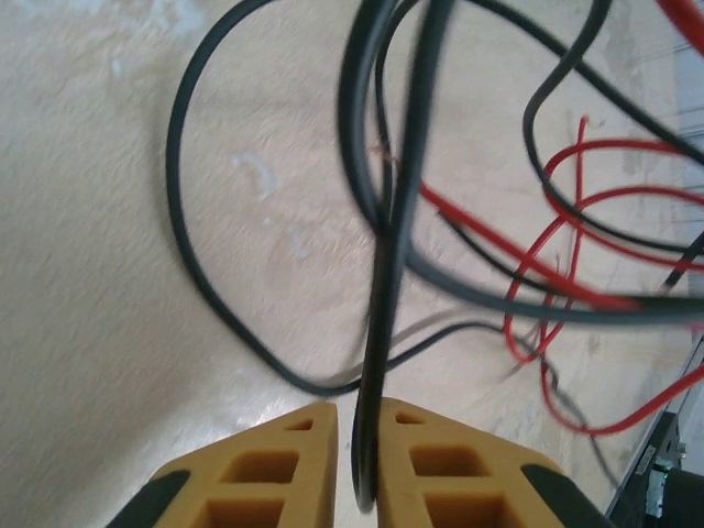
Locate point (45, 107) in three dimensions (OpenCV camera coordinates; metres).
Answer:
(-0.061, -0.031, 0.086)

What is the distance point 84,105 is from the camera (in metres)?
0.091

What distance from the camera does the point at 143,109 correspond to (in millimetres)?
99

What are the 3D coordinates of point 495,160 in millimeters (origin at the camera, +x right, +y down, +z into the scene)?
(71, -49, 206)

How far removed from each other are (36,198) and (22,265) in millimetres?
14

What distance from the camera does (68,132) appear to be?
0.292ft

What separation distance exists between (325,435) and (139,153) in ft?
0.244

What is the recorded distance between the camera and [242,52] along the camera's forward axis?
0.116 metres

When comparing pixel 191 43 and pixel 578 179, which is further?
pixel 578 179

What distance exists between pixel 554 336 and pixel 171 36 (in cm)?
24.2

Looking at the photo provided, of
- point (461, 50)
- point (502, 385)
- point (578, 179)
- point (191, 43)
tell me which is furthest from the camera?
point (578, 179)

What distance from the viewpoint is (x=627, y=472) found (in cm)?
34.6

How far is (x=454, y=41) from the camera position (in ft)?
0.605

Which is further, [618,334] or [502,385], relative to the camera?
[618,334]

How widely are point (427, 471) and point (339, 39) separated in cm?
12.9

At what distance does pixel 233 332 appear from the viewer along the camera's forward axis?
114mm

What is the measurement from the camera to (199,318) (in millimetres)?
107
